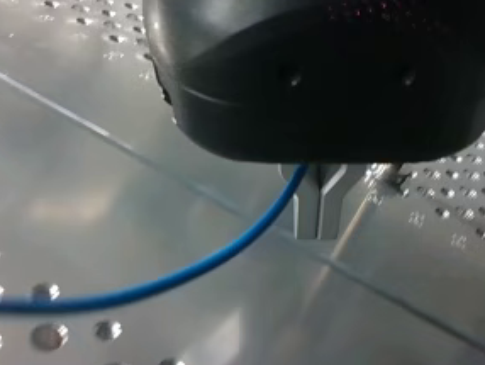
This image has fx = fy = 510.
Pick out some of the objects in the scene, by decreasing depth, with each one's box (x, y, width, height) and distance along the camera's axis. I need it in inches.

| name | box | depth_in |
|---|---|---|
| small metal part | [365, 163, 47, 32] | 9.7 |
| small metal part | [93, 321, 29, 20] | 5.4 |
| small metal part | [31, 324, 37, 27] | 5.1 |

